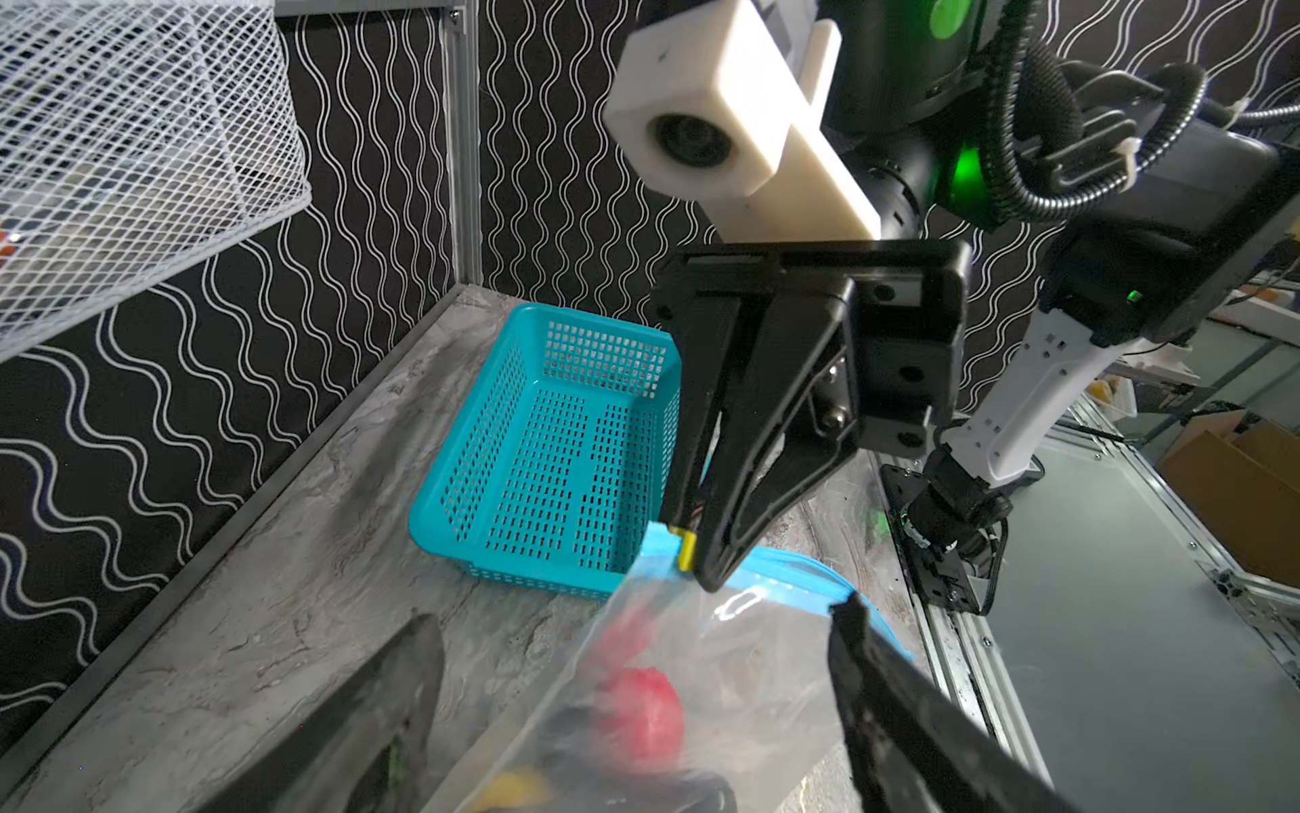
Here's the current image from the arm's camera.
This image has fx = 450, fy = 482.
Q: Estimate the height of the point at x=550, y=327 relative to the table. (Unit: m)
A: 0.083 metres
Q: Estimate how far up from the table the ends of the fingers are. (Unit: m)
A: 0.357 metres
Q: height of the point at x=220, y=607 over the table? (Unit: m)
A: 0.000 metres
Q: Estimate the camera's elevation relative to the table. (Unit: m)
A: 0.454 metres
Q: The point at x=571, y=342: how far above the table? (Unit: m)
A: 0.067 metres
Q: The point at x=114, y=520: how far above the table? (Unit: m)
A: 0.063 metres
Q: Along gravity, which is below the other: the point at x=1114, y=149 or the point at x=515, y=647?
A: the point at x=515, y=647
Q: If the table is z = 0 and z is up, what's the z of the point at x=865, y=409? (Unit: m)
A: 0.364 metres
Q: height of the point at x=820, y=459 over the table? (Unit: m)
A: 0.348 metres
